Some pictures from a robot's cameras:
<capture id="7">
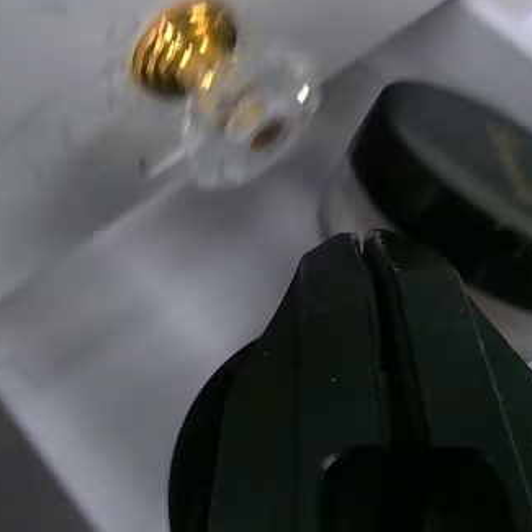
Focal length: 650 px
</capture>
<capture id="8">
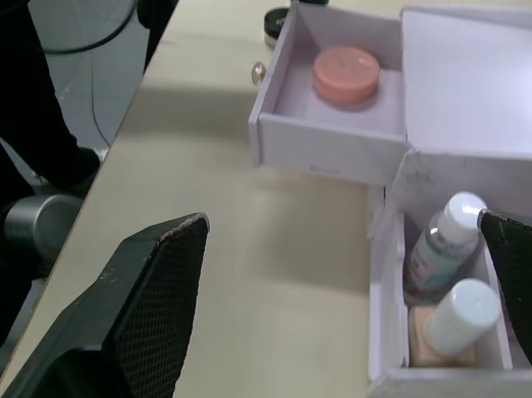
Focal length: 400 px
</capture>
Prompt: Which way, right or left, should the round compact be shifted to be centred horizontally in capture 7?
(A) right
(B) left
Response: B

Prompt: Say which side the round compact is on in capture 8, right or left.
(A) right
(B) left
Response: A

